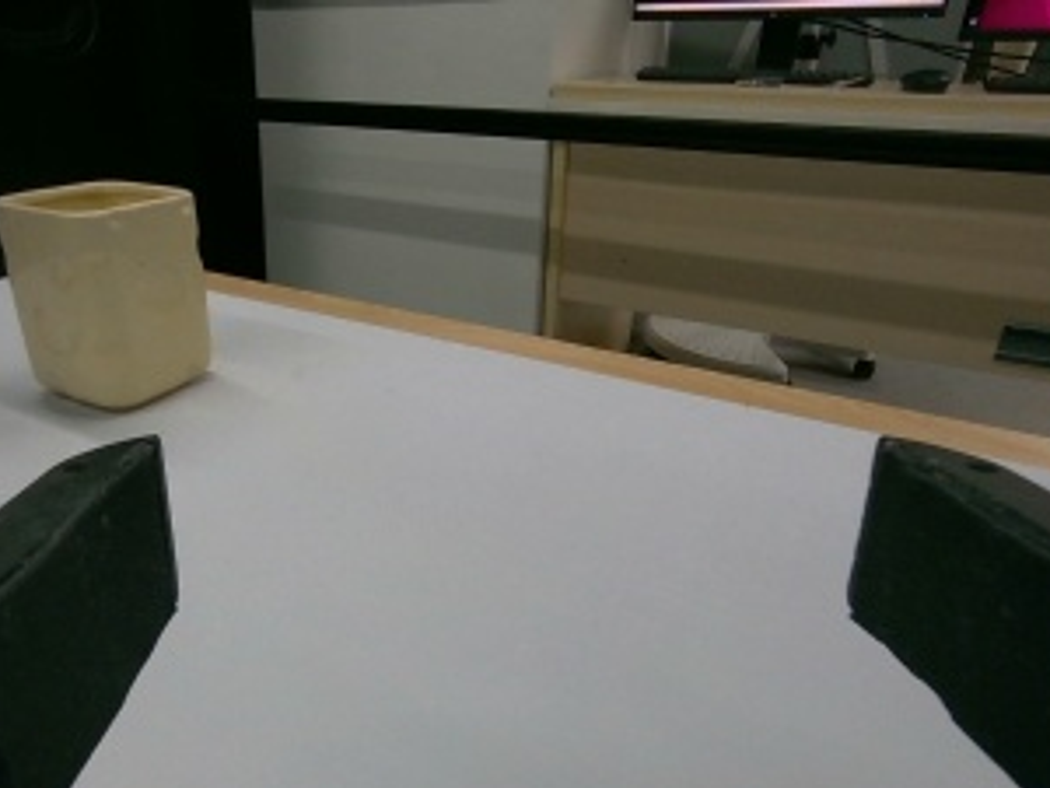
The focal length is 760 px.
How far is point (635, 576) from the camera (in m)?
0.290
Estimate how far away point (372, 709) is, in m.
0.230
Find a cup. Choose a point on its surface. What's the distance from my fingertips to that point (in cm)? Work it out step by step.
Where the fingertips would meet: pixel (503, 464), depth: about 11.2 cm
Cup: pixel (96, 236), depth: about 36.9 cm
Forward = object depth - fingertip depth = 36.9 - 11.2 = 25.7 cm
Right of the fingertips: about -17.8 cm
Down from the fingertips: about -9.6 cm
Total distance = sqrt(forward^2 + right^2 + down^2) = sqrt(25.7^2 + (-17.8)^2 + (-9.6)^2) = 32.7 cm
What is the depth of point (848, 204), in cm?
127.5
